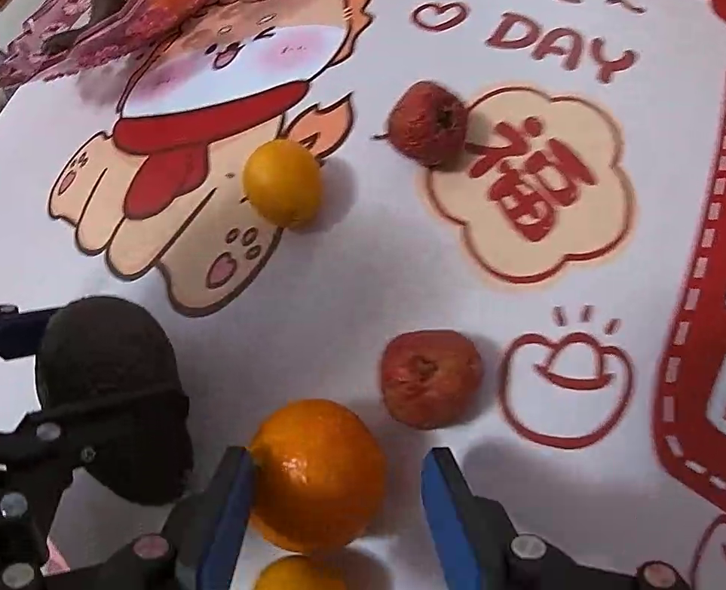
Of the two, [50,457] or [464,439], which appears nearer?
[50,457]

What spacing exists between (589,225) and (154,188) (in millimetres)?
209

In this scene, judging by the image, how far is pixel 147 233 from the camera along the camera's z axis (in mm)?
216

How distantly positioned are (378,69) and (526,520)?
203mm

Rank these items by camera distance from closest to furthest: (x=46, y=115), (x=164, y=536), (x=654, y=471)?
1. (x=164, y=536)
2. (x=654, y=471)
3. (x=46, y=115)

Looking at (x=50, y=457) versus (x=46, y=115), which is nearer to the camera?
(x=50, y=457)

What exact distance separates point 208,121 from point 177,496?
0.626 ft

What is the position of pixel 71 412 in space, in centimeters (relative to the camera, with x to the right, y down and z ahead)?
(-8.2, 3.2, 10.9)

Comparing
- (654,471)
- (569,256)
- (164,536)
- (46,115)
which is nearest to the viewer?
(164,536)

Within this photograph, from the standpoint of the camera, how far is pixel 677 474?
0.114 m

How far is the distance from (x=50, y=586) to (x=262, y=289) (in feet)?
0.447

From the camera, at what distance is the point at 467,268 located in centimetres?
16.0

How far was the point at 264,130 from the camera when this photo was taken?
214 millimetres

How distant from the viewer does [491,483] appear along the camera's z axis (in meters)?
0.132

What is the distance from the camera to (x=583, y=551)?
11.5 cm

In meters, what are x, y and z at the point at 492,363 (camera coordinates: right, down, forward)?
(0.043, 0.022, 0.145)

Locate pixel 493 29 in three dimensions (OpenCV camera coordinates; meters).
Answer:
(0.066, -0.134, 0.198)

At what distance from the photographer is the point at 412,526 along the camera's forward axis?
0.134 meters

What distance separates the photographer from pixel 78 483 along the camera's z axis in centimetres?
17.7

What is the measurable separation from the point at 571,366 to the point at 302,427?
3.42 inches

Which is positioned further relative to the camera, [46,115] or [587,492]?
[46,115]

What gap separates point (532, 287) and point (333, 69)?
5.89 inches

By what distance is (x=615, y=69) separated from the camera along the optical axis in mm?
171
